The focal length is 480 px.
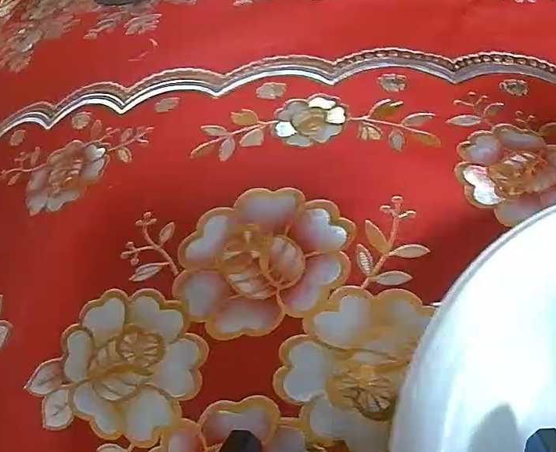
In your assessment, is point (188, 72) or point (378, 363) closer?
point (378, 363)

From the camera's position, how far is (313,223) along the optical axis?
16.9cm

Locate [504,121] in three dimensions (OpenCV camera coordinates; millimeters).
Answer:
(86, -44, 173)

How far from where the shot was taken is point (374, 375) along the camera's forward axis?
0.138 metres

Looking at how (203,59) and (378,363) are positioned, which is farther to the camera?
(203,59)

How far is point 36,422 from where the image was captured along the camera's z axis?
0.162 meters

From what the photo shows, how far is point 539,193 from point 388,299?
0.068 metres

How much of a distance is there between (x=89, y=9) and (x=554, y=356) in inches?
13.65

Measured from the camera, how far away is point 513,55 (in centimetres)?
19.0

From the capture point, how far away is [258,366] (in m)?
0.149

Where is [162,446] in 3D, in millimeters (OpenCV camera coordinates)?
(-41, 69, 145)

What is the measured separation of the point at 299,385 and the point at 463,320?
6.6 centimetres

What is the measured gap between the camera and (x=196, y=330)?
16.1 cm

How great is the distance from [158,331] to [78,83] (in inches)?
6.58

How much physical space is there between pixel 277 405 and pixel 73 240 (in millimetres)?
116

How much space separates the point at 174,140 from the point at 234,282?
77mm

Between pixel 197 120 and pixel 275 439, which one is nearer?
pixel 275 439

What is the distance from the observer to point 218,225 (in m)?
0.179

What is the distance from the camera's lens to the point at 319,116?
0.194 meters

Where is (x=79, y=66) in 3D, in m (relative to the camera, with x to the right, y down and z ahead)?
(-0.123, -0.098, 0.265)

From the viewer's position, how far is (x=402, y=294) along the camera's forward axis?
0.149m

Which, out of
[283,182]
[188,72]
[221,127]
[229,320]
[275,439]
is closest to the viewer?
[275,439]

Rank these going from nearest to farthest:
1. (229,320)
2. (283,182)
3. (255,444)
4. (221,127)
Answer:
(255,444) → (229,320) → (283,182) → (221,127)
